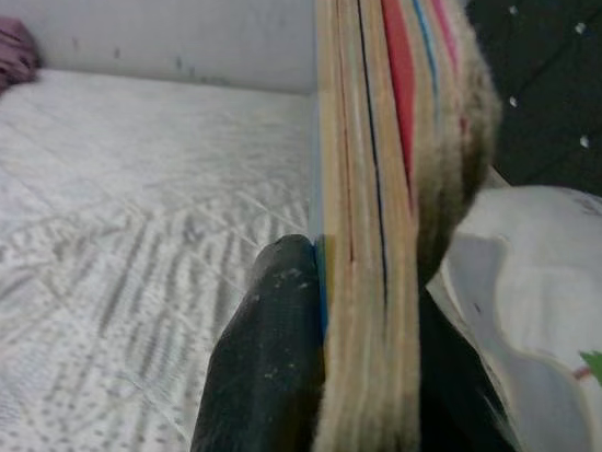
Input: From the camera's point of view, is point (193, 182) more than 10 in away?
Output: Yes.
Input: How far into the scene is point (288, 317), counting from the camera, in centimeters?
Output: Roughly 6.5 cm from the viewpoint.
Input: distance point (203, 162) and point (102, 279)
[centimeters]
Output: About 39.6 cm, straight-line.
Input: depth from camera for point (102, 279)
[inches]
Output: About 24.5 in.
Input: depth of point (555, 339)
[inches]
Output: Somewhere near 18.4 in.
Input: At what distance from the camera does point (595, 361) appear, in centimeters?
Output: About 43.1 cm.
